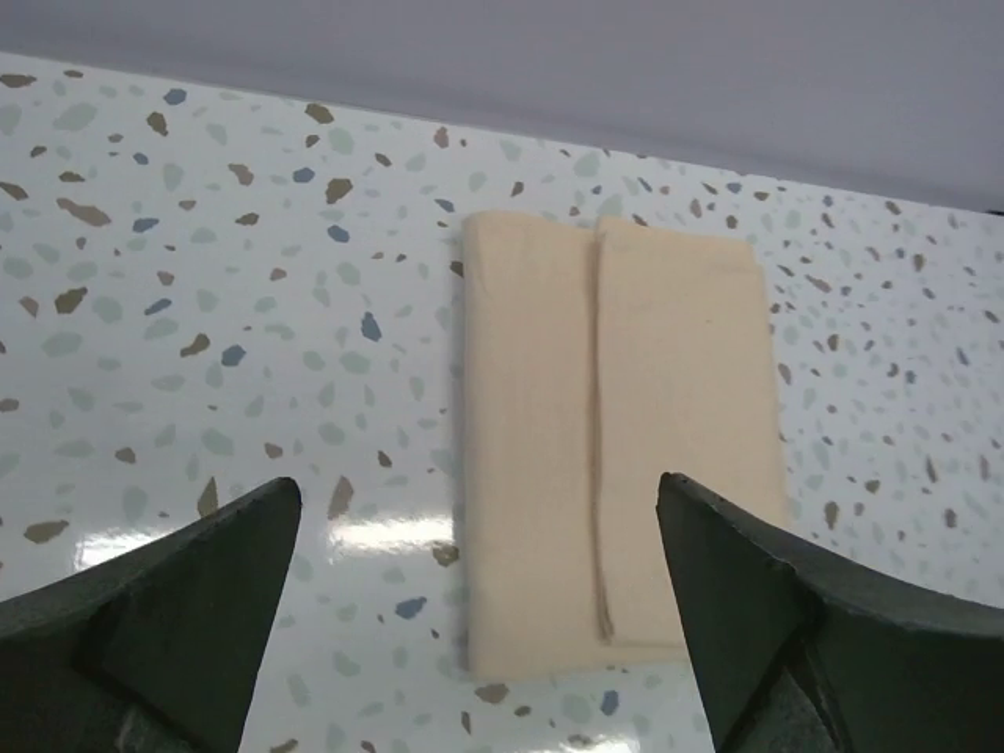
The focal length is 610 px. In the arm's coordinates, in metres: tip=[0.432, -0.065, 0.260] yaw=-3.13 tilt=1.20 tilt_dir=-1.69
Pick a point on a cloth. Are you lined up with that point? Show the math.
Cloth: at (684, 361)
Going straight down, the gripper lands at: (364, 549)
Error right in the picture: about 0.215 m
Error up in the picture: about 0.135 m
Picture right, in the arm's axes = (cos(yaw), sin(yaw)) = (cos(-3.13), sin(-3.13)) = (-1.000, -0.012)
Picture up, in the arm's axes = (-sin(yaw), cos(yaw)) = (0.012, -1.000)
Move = error right * picture right + error up * picture up = 0.215 * (-1.000, -0.012) + 0.135 * (0.012, -1.000) = (-0.213, -0.138) m
Target = tip + move = (0.432, -0.065) + (-0.213, -0.138) = (0.219, -0.203) m
Length of the move = sqrt((-0.213)^2 + (-0.138)^2) = 0.254 m
Lined up (within 0.02 m)? 0.254 >= 0.02, so no
